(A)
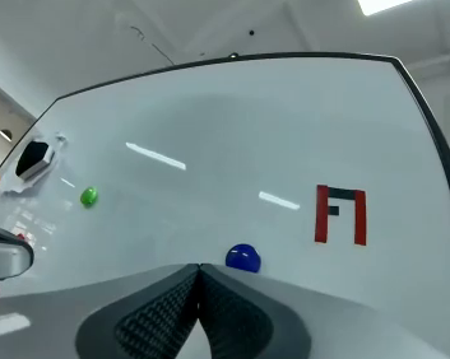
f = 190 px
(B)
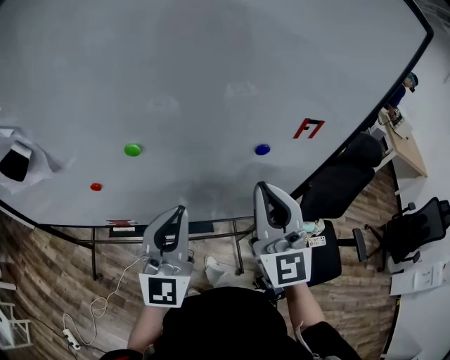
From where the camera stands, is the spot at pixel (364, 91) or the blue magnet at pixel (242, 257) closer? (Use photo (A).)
the blue magnet at pixel (242, 257)
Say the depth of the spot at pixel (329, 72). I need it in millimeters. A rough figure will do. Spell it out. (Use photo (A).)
two hundred eighty-five millimetres
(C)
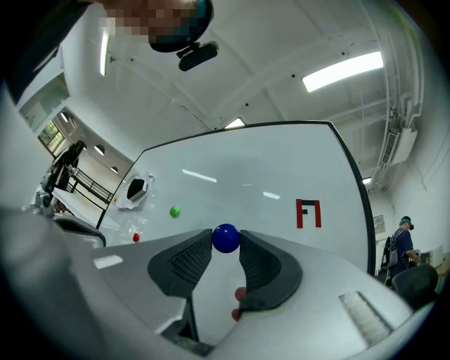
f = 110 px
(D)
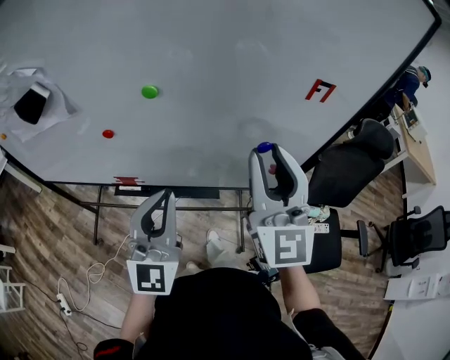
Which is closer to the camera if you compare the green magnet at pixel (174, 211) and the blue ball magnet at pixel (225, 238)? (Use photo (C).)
the blue ball magnet
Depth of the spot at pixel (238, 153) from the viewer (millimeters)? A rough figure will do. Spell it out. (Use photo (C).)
three hundred twenty-three millimetres
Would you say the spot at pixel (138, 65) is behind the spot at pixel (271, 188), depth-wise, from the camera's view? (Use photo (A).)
yes
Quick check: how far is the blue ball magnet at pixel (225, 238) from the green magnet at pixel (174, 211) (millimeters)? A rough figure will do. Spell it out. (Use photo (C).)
two hundred fourteen millimetres
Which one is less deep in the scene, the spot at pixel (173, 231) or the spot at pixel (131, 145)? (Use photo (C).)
the spot at pixel (173, 231)
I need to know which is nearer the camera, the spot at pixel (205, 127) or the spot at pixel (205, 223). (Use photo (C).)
the spot at pixel (205, 223)
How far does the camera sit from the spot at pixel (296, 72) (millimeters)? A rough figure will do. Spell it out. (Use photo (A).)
three hundred three millimetres
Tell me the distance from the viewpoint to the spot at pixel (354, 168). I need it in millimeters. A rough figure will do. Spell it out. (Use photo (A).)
one hundred eighty-nine millimetres
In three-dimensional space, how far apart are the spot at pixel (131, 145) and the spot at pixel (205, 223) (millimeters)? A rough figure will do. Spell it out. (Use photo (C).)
three thousand six hundred seventy millimetres
